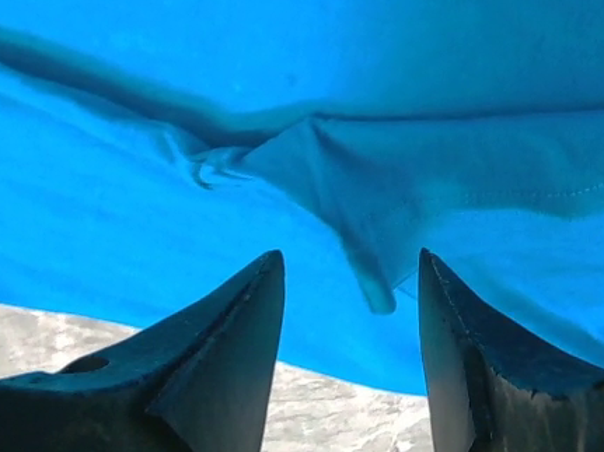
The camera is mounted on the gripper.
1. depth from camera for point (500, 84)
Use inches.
It's about 6 inches away.
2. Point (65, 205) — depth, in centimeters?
Around 20 centimeters.
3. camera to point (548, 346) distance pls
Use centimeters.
Looks like 8 centimeters.
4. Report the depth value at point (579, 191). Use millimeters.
Its depth is about 146 millimeters.
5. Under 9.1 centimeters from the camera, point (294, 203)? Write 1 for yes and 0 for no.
0
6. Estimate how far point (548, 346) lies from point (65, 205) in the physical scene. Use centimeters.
That's roughly 17 centimeters.
